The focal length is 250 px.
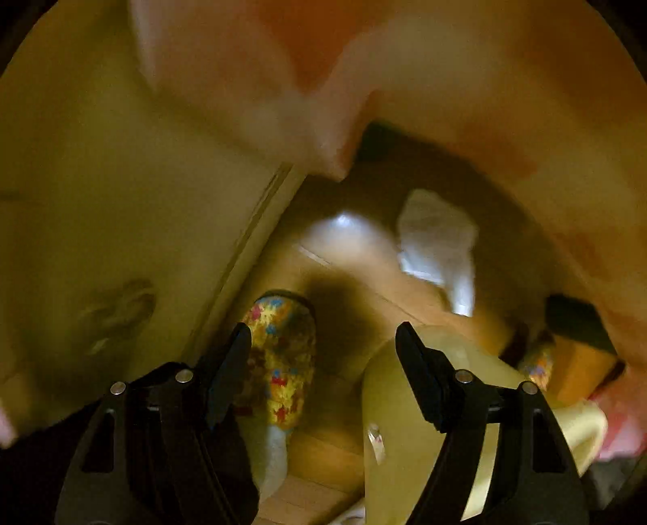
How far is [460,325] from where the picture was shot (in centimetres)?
26.7

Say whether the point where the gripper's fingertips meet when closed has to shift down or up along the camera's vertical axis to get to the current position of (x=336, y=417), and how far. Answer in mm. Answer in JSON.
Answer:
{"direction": "down", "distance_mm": 179}

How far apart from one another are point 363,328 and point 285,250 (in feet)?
0.41

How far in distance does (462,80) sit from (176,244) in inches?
6.97

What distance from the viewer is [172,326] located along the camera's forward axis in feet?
0.54

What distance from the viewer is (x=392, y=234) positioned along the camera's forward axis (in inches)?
10.54

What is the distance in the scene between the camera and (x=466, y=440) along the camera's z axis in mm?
43

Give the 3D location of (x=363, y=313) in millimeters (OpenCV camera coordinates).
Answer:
(47, 58, 276)

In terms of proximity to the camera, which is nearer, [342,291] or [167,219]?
[167,219]

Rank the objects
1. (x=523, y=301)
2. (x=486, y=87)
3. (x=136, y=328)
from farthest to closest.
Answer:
(x=523, y=301)
(x=136, y=328)
(x=486, y=87)

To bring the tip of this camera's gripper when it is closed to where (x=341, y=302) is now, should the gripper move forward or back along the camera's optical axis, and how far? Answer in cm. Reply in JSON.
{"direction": "forward", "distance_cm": 14.6}

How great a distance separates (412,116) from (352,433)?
387 mm

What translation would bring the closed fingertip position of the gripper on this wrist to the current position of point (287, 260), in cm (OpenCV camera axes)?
(-3.8, -3.8, 14.7)

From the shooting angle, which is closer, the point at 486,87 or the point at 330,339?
the point at 486,87

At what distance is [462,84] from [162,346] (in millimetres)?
266

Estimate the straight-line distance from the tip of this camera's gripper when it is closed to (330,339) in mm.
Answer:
160

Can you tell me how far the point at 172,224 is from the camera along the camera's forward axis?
11.0 cm

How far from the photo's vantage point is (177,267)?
0.14 meters

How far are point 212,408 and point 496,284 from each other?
1.054 ft

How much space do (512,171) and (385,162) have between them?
15.2 cm

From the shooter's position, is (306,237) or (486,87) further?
(306,237)

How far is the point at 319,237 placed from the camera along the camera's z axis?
0.27m

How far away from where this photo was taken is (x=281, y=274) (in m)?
0.28

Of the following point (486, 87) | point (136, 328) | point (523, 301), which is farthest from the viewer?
point (523, 301)

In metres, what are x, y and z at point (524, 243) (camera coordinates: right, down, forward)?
(0.272, -0.026, 0.252)

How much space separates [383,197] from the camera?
0.868ft

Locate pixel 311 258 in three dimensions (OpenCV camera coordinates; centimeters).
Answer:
(-1.1, -0.5, 27.5)
